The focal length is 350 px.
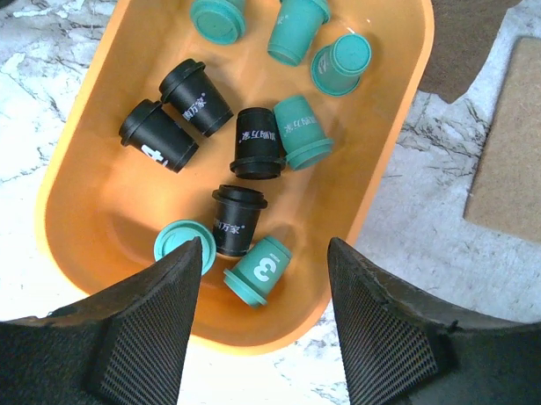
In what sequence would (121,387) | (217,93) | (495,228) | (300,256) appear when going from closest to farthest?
(121,387), (217,93), (300,256), (495,228)

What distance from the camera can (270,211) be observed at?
0.820 feet

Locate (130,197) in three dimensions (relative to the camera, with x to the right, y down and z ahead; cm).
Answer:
(-9.6, -0.4, 23.7)

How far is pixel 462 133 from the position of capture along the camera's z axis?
0.270 meters

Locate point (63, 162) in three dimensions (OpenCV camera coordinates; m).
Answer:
(-0.106, -0.021, 0.175)

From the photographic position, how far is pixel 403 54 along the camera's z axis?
0.214m

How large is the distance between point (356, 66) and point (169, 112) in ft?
0.416

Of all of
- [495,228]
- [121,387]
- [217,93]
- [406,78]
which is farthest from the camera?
[495,228]

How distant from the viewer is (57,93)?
235 mm

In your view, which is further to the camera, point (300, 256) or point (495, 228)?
point (495, 228)

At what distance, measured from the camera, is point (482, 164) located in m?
0.266

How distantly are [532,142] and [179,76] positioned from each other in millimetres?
263

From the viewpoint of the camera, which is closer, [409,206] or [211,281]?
[211,281]

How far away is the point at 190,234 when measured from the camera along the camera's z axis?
7.92 inches

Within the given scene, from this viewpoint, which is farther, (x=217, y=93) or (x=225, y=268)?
(x=225, y=268)

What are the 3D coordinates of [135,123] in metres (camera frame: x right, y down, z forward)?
(-0.080, -0.047, 0.205)

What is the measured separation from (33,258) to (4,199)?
44mm

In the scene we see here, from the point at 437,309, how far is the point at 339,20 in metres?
0.231

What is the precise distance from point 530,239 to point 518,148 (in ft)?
0.235

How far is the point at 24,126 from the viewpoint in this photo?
0.233 m

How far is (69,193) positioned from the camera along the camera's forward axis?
190 mm

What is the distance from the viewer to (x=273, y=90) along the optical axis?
0.248m

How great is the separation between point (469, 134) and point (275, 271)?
0.616 feet
